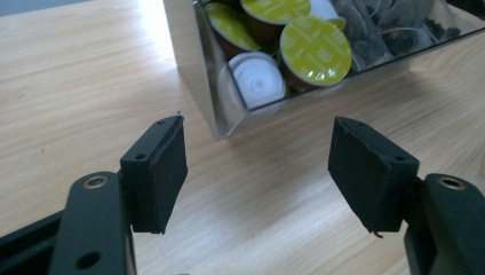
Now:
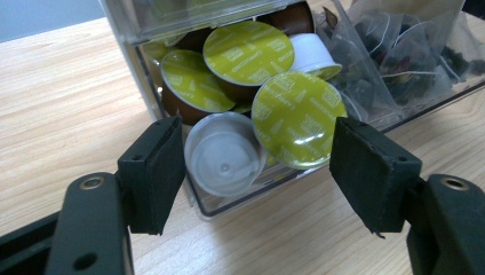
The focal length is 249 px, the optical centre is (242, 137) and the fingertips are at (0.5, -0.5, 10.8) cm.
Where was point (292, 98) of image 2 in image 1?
[310, 34]
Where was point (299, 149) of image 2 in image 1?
[315, 70]
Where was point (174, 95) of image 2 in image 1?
[216, 32]
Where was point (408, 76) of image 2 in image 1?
[397, 32]
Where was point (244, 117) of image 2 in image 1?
[269, 56]
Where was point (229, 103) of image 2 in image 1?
[257, 46]
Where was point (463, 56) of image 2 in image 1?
[441, 25]
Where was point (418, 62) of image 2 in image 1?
[405, 22]
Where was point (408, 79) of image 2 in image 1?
[397, 35]
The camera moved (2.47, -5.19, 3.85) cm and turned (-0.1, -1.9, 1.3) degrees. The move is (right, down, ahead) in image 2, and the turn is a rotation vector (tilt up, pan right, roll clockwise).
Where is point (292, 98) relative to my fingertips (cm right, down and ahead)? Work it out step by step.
In image 1: (310, 34)
Lens distortion: small
Corrected for the turn = (310, 34) rotated by (0.1, 1.9, -1.3) degrees = (317, 31)
Shift in y = 31 - 98 = -67 px
Pixels from centre = 31 - 137 = -106 px
Depth = (focal length * move down - pixels from centre * move ahead) / shift = (249 * (-5.19) - (-106) * 3.85) / (-67) = (-1292.31 - (-408.1)) / (-67) = -884.21 / (-67) = 13.2 cm
Right of the camera = (x - centre x) * depth / focal length = (292 - 242) * 13.2 / 249 = 2.7 cm
Down from the camera = (y - centre y) * depth / focal length = (98 - 137) * 13.2 / 249 = -2.1 cm
Offset = (right, down, depth) - fingertips = (2.7, -2.1, 13.2) - (0.5, -0.5, 10.8) = (2.2, -1.6, 2.4) cm
Between the fingers? no
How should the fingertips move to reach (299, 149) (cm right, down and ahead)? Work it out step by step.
In image 1: (315, 70)
Lens distortion: small
Corrected for the turn = (315, 70) rotated by (0.1, 1.9, -1.3) degrees = (323, 67)
Shift in y = 67 - 149 = -82 px
Pixels from centre = 67 - 137 = -70 px
Depth = (focal length * move down - pixels from centre * move ahead) / shift = (249 * (-5.19) - (-70) * 3.85) / (-82) = (-1292.31 - (-269.5)) / (-82) = -1022.81 / (-82) = 12.5 cm
Right of the camera = (x - centre x) * depth / focal length = (299 - 242) * 12.5 / 249 = 2.9 cm
Down from the camera = (y - centre y) * depth / focal length = (149 - 137) * 12.5 / 249 = 0.6 cm
Offset = (right, down, depth) - fingertips = (2.9, 0.6, 12.5) - (0.5, -0.5, 10.8) = (2.4, 1.1, 1.7) cm
Between the fingers? maybe
